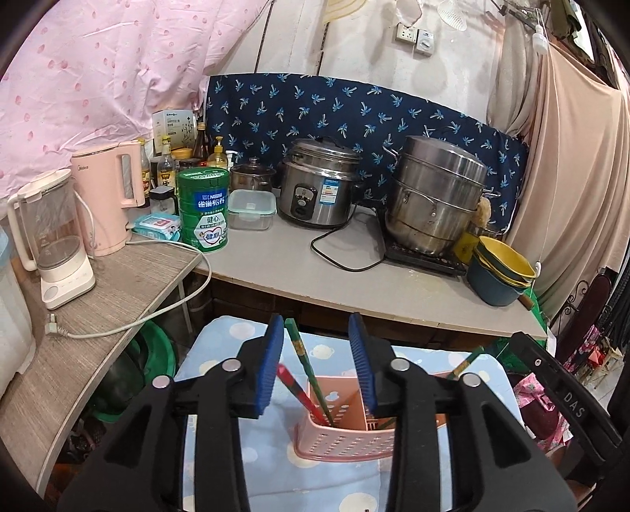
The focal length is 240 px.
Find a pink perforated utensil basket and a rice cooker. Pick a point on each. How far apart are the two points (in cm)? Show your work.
Pink perforated utensil basket: pixel (347, 441), depth ≈ 19.8 cm
Rice cooker: pixel (319, 193), depth ≈ 69.1 cm
Difference in the image plane ≈ 37.7 cm
Depth difference = 69.1 - 19.8 = 49.3 cm
Distance = √(difference in the image plane² + depth difference²) = √(37.7² + 49.3²) = 62.1 cm
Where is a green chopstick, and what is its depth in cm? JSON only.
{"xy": [303, 362], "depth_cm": 20.3}
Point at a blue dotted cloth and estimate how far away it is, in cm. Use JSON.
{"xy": [221, 347], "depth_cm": 38.9}
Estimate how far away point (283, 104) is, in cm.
82.8
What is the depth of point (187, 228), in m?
0.511
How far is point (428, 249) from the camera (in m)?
0.654
